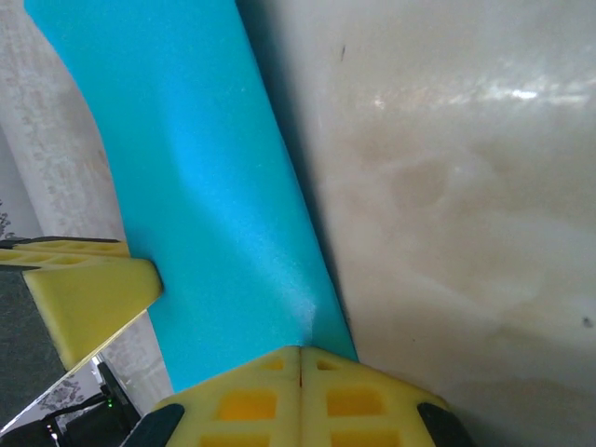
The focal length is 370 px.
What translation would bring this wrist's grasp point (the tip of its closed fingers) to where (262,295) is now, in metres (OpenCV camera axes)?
(-0.010, -0.018, 0.001)

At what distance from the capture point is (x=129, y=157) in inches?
4.94

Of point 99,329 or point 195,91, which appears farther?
point 99,329

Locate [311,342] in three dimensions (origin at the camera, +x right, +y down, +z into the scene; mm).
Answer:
(3, 27, 86)

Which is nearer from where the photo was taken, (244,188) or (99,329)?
(244,188)

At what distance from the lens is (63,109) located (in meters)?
0.206

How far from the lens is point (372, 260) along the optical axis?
0.066 metres

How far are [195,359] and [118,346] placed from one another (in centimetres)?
26.8

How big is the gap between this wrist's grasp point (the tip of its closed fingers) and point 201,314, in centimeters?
4.7

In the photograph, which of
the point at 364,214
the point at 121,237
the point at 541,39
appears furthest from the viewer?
the point at 121,237

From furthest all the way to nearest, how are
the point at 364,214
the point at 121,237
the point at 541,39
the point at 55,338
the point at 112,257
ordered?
the point at 121,237
the point at 112,257
the point at 55,338
the point at 364,214
the point at 541,39

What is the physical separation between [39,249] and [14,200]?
576 mm

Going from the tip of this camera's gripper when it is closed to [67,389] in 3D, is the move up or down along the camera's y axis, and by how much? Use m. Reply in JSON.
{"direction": "down", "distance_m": 0.272}

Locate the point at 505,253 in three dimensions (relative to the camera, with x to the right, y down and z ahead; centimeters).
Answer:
(2.7, 0.3, 4.8)

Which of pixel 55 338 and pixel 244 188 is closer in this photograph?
pixel 244 188

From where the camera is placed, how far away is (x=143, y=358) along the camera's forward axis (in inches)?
10.90

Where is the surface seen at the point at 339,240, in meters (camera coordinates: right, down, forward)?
(0.008, 0.003, 0.071)

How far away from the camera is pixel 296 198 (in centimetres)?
7.3

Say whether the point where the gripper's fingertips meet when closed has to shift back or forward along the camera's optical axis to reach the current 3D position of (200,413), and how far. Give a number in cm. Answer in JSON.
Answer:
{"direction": "back", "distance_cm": 3.2}

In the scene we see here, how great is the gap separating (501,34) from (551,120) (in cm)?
1.1

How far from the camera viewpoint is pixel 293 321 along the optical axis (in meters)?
0.088

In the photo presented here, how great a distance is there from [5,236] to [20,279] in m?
0.629

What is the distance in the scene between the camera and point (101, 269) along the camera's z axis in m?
0.124

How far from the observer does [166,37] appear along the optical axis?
8.4cm

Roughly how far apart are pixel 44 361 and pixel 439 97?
0.451ft

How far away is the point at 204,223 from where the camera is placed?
103 mm

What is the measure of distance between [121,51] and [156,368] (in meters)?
0.213
